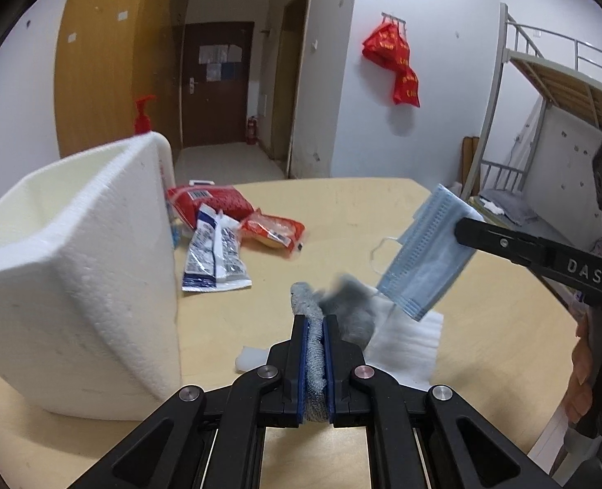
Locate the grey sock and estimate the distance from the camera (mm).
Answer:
(316, 362), 96 mm

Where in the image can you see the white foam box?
[78, 267]

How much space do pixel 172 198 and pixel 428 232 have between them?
1.019 ft

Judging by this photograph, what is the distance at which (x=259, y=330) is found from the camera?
8.88 inches

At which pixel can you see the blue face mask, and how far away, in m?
(428, 254), 0.161 m

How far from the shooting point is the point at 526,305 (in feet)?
0.86

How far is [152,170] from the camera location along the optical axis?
0.586 ft

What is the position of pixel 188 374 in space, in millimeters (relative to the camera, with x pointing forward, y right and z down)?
(179, -97, 108)

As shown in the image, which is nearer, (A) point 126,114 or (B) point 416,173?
(A) point 126,114

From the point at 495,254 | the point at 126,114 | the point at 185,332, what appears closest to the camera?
the point at 495,254

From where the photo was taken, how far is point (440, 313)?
0.26 meters

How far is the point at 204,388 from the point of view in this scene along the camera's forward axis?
6.73 inches

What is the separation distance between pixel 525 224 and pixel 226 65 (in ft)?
13.27

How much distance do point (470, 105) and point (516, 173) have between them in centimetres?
73.9

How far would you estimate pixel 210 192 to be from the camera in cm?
33.3

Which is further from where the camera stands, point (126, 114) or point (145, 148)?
point (126, 114)

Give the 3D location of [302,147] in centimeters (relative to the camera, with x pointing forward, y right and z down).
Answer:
(210.9, 0.3, -84.5)

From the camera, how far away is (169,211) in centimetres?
30.7

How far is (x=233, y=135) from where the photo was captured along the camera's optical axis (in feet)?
12.10

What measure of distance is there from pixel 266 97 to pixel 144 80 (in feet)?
6.62
